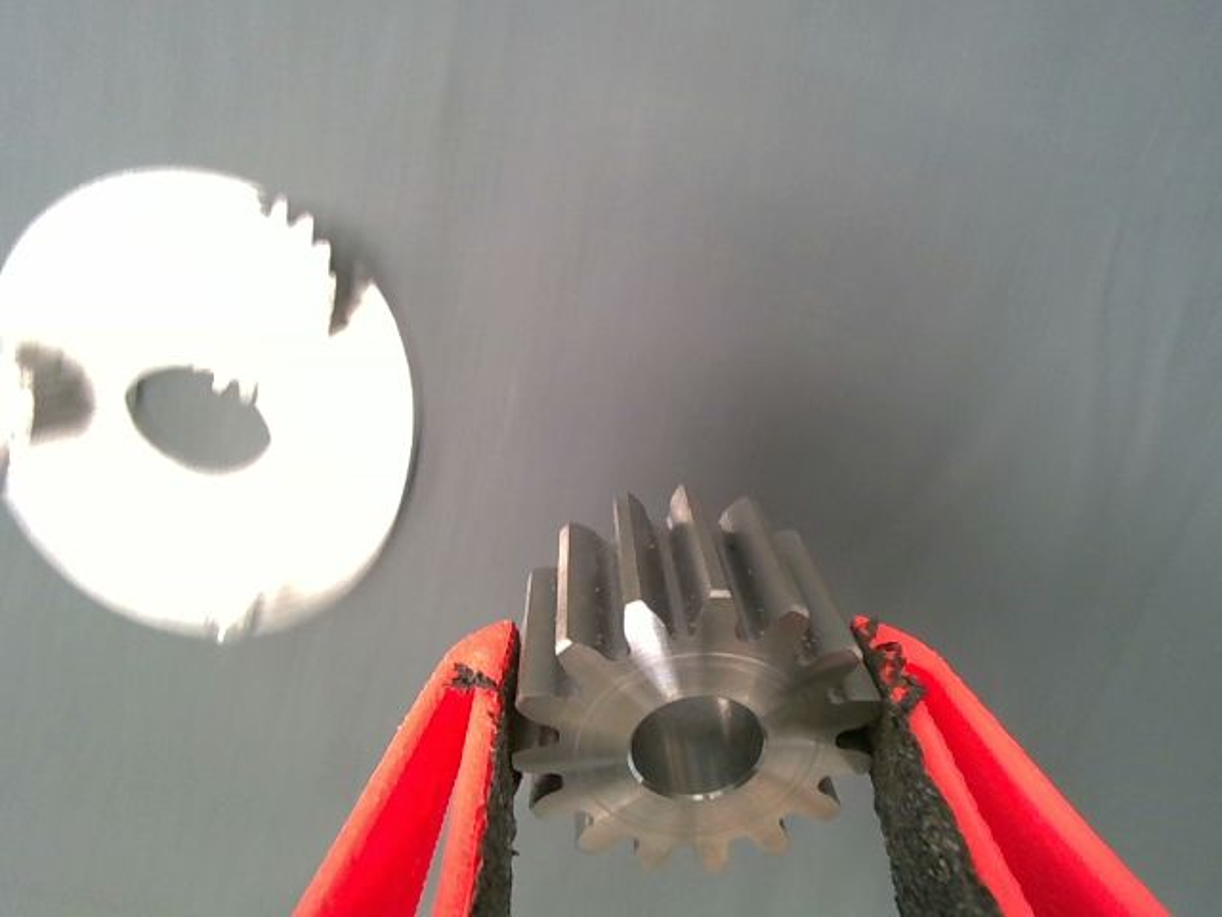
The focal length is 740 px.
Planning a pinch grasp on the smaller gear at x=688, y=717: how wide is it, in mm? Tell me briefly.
Around 40 mm across.
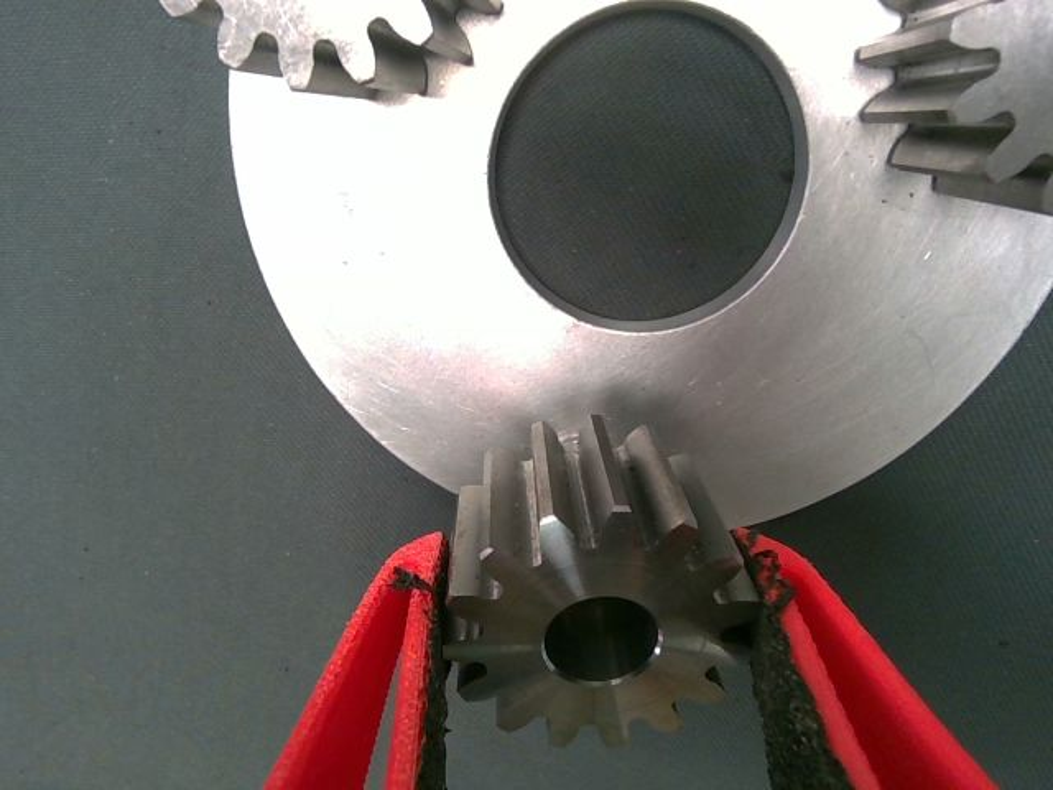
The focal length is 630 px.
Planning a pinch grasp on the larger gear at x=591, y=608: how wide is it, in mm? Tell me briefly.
Around 39 mm across.
